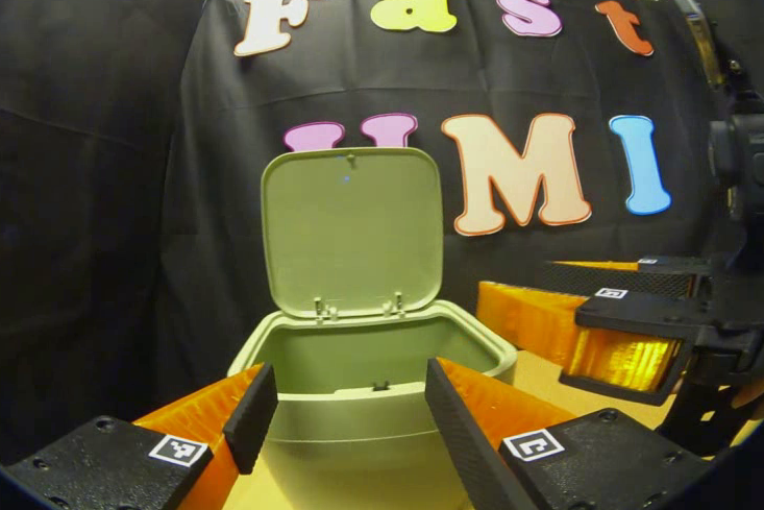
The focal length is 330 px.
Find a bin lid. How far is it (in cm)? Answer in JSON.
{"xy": [353, 208], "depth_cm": 34.7}
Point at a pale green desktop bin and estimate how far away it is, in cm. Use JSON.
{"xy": [353, 336], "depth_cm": 35.3}
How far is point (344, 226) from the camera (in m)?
0.350
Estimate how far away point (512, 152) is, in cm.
67.6
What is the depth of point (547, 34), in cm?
65.6
